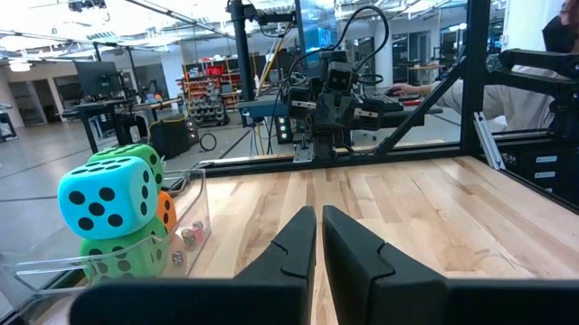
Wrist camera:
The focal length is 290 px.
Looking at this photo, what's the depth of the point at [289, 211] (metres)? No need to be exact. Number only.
0.6
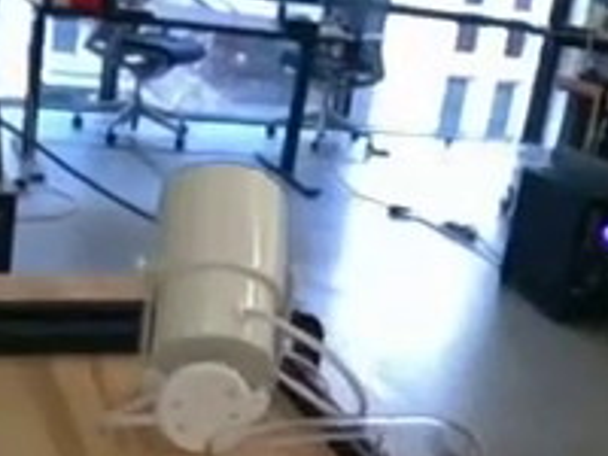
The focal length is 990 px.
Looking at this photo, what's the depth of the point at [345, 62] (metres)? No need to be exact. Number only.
5.4
